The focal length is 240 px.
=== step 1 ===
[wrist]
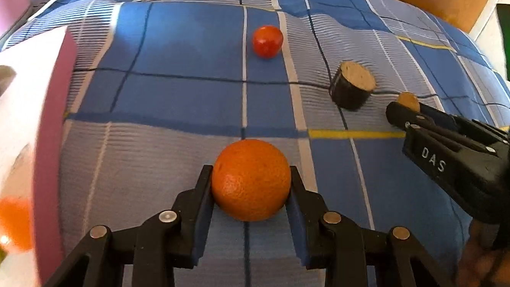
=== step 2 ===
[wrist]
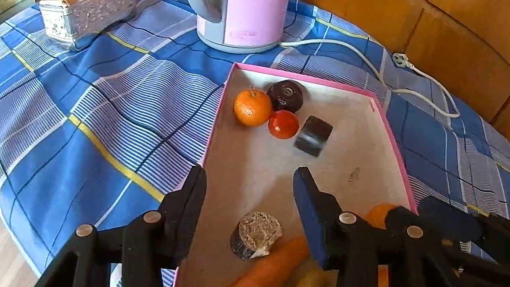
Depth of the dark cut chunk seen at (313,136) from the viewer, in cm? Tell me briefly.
20.5 cm or so.
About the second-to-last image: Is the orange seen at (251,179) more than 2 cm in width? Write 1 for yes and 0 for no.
1
